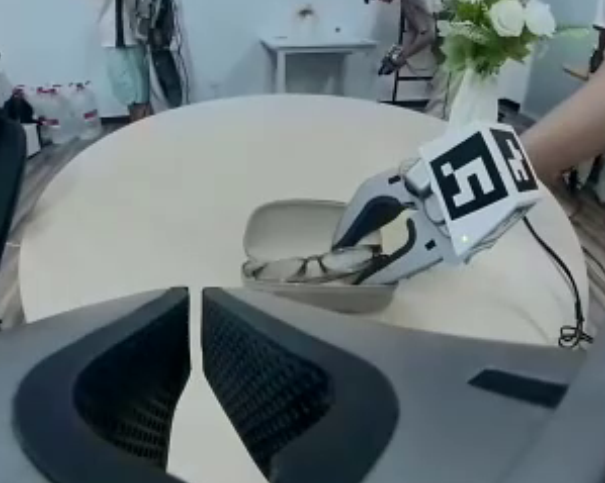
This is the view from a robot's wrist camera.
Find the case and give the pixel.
(304,229)
